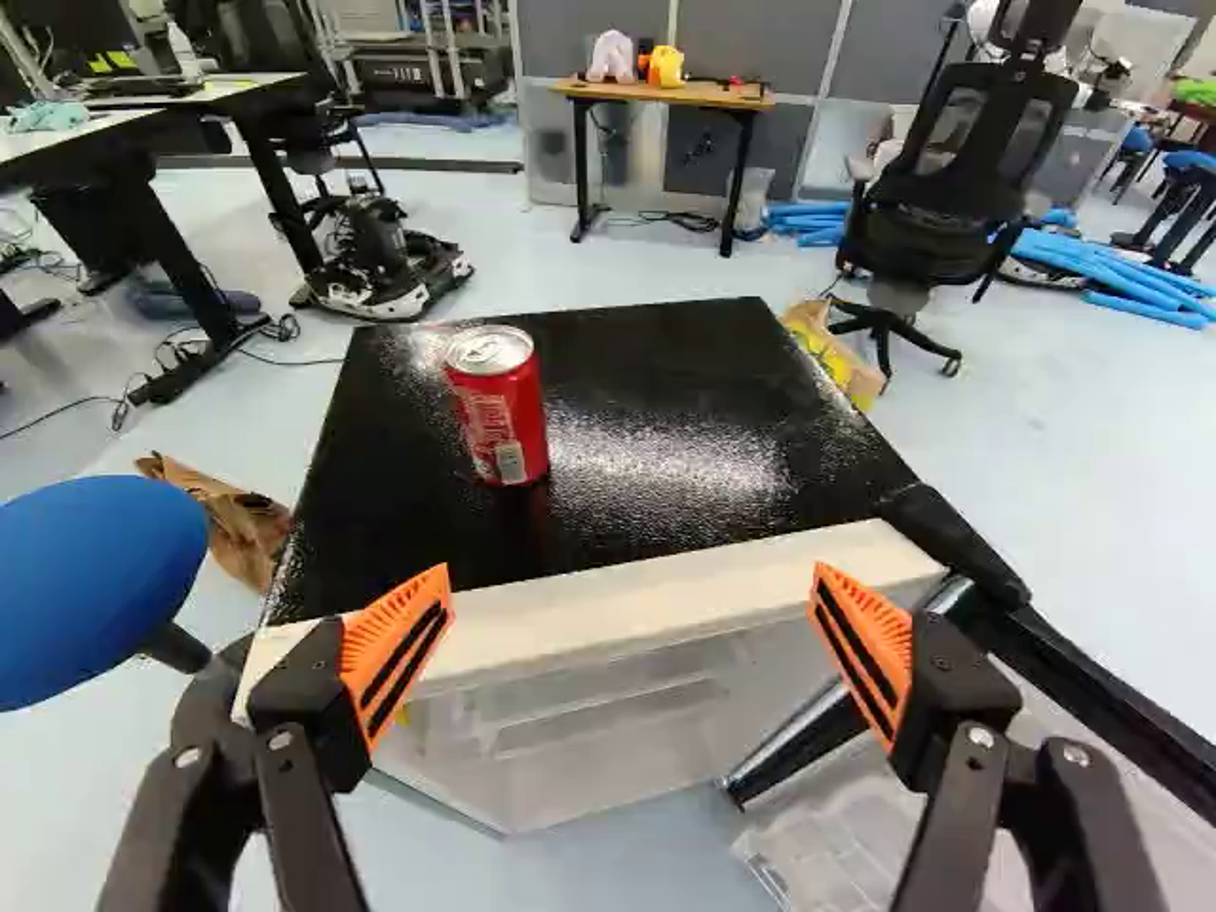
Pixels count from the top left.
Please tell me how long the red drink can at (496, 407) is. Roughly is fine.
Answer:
112 mm
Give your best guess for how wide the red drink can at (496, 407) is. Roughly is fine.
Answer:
53 mm
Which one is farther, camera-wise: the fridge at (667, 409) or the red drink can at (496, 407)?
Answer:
The fridge
